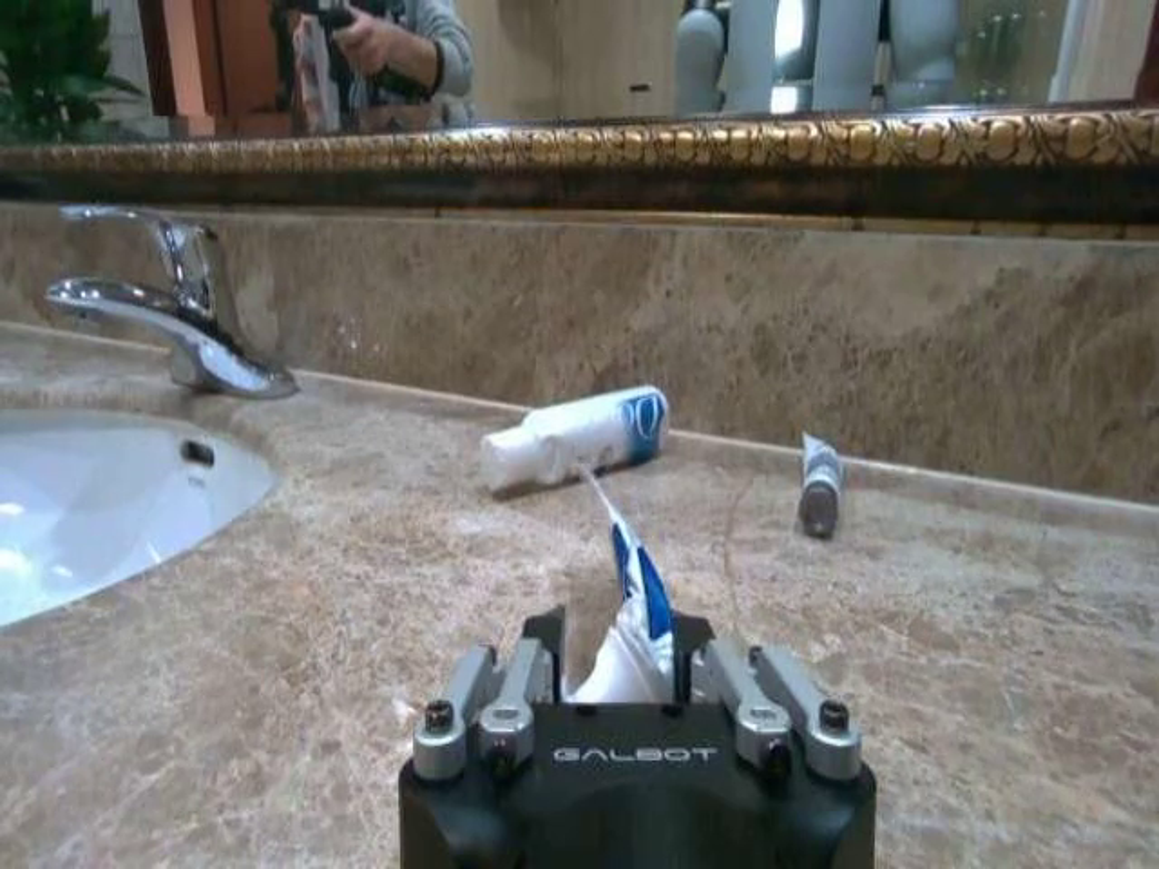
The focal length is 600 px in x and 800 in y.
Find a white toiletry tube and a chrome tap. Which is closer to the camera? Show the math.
White toiletry tube: pixel (609, 429), depth ≈ 39.7 cm
Chrome tap: pixel (194, 317), depth ≈ 53.2 cm
Compare the depths: 39.7 < 53.2
Answer: white toiletry tube
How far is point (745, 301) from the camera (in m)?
0.441
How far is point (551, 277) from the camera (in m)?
0.496
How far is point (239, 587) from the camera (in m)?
0.280
